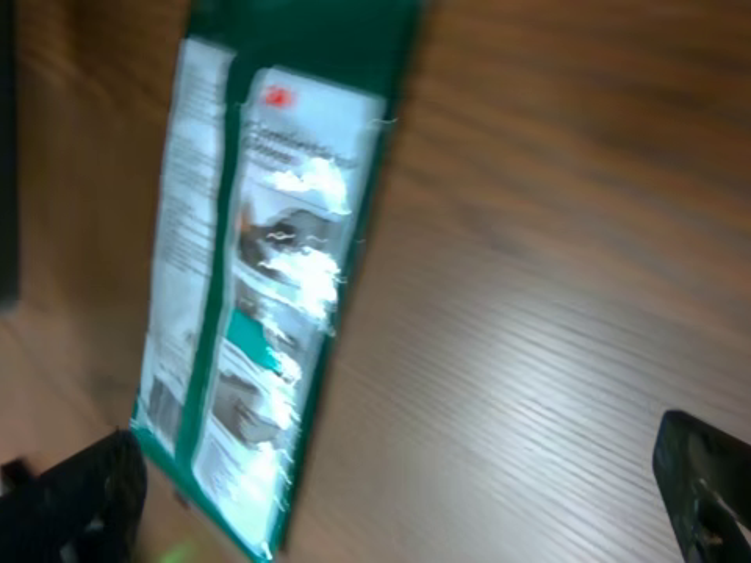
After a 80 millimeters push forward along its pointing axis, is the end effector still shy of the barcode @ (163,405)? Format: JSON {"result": true}
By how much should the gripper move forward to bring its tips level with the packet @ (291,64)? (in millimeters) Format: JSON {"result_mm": 155}
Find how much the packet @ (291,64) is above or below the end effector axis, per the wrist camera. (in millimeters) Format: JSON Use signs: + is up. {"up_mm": 65}
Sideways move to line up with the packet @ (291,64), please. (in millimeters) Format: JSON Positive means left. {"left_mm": 40}
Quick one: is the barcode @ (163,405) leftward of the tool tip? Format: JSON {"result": true}
